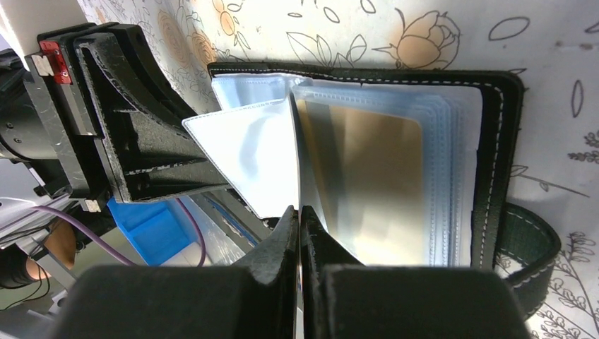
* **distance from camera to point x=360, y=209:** 15.0 cm
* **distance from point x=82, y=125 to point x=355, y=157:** 14.7 cm
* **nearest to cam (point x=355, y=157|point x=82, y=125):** point x=355, y=157
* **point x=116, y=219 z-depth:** 72.6 cm
